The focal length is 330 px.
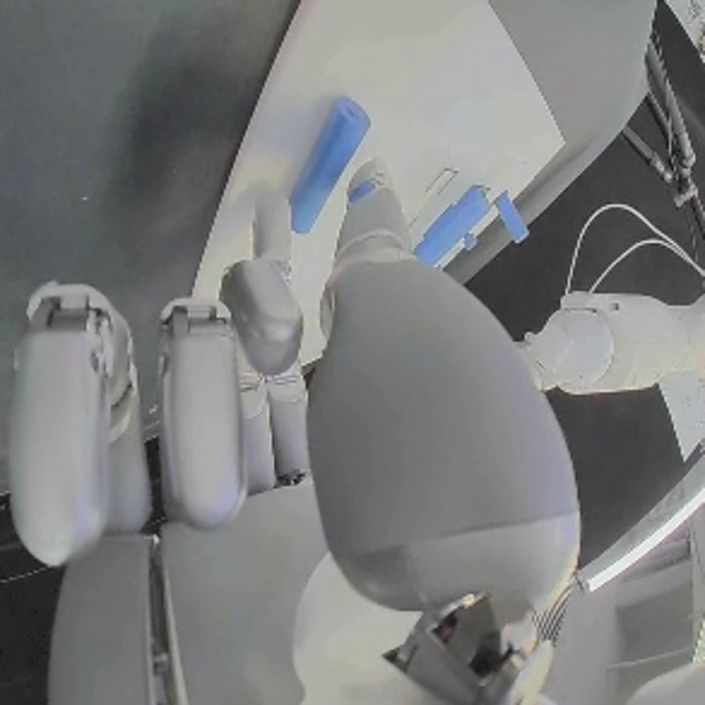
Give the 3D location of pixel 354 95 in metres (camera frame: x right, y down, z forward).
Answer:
(0.002, -0.074, 0.101)

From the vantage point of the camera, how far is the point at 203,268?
14.0 centimetres

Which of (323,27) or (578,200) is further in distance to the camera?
(578,200)

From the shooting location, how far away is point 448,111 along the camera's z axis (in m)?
0.139

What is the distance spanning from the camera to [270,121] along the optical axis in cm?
9.2

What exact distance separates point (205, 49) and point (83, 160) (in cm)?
4.4

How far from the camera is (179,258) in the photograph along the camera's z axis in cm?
12.7

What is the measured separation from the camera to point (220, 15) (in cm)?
5.8

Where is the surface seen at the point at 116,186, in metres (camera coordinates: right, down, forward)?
(-0.075, -0.040, 0.079)

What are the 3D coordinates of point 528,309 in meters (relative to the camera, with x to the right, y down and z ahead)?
(0.431, -0.073, 0.728)

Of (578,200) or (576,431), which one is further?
(576,431)

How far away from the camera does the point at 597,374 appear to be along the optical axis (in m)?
0.366

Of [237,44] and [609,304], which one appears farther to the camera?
[609,304]

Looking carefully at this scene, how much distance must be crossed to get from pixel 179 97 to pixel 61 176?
40 millimetres

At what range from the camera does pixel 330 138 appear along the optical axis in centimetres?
10.5

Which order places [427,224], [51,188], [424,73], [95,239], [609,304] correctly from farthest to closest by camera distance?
[609,304]
[427,224]
[424,73]
[95,239]
[51,188]

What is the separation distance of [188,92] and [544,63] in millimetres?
202

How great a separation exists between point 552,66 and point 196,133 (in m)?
0.215

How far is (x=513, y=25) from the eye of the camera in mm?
109

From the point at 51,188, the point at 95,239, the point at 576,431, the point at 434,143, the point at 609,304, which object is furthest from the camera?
the point at 576,431

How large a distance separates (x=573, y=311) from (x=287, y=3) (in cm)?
46.7

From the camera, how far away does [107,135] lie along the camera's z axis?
6.4 centimetres

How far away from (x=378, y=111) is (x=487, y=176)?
160 millimetres
